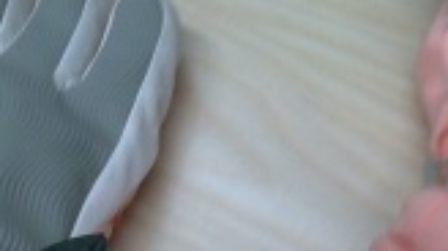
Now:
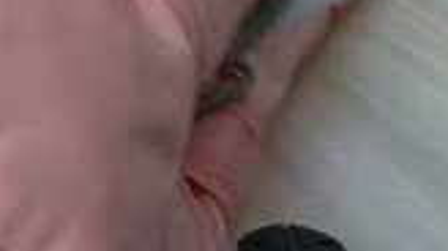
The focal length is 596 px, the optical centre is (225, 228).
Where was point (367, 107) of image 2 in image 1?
out of view
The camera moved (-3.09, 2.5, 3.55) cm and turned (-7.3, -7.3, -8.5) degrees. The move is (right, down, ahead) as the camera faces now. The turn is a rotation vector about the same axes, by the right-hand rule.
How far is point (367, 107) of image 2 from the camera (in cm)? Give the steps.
Match in image 1: out of view, so can't triangulate
Depth by eye: about 14.5 cm
